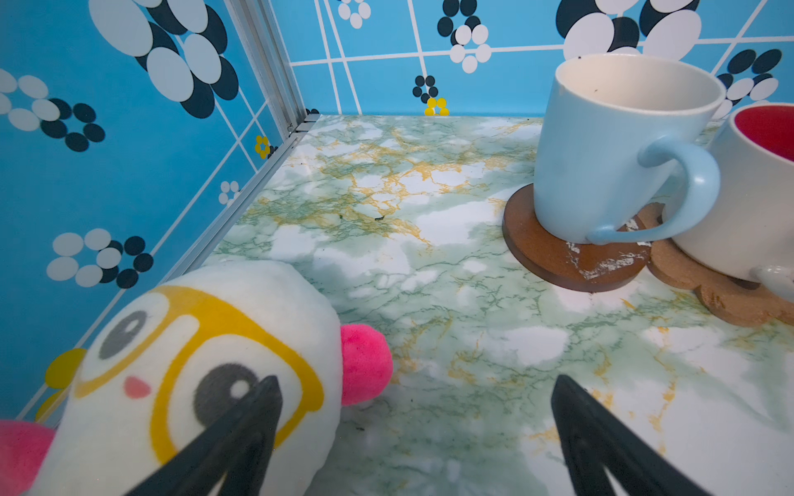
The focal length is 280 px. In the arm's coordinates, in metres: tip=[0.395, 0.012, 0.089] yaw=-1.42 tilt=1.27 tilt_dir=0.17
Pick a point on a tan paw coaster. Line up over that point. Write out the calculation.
Tan paw coaster: at (737, 300)
Where the gripper would land: (419, 447)
Gap right in the image ~ 0.219 m
Gap up in the image ~ 0.072 m
Image right, in the arm's axes = (cos(yaw), sin(yaw)) = (cos(-1.42), sin(-1.42)) = (0.150, -0.989)
Image up, in the arm's axes = (-sin(yaw), cos(yaw)) = (0.989, 0.150)
Move = gap right * image right + gap up * image up = 0.219 * (0.150, -0.989) + 0.072 * (0.989, 0.150) = (0.104, -0.206) m
Target = tip + move = (0.395, 0.012) + (0.104, -0.206) = (0.499, -0.194) m
Distance to move = sqrt(0.104**2 + (-0.206)**2) = 0.231 m
Lined up before moving (within 0.02 m)? 0.231 >= 0.02, so no
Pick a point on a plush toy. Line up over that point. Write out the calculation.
Plush toy: at (238, 323)
Where the gripper would land: (419, 447)
Gap right in the image ~ -0.073 m
Gap up in the image ~ 0.026 m
Image right, in the arm's axes = (cos(yaw), sin(yaw)) = (cos(-1.42), sin(-1.42)) = (0.150, -0.989)
Image up, in the arm's axes = (-sin(yaw), cos(yaw)) = (0.989, 0.150)
Move = gap right * image right + gap up * image up = -0.073 * (0.150, -0.989) + 0.026 * (0.989, 0.150) = (0.015, 0.076) m
Target = tip + move = (0.395, 0.012) + (0.015, 0.076) = (0.410, 0.088) m
Distance to move = sqrt(0.015**2 + 0.076**2) = 0.077 m
Lined up before moving (within 0.02 m)? 0.077 >= 0.02, so no
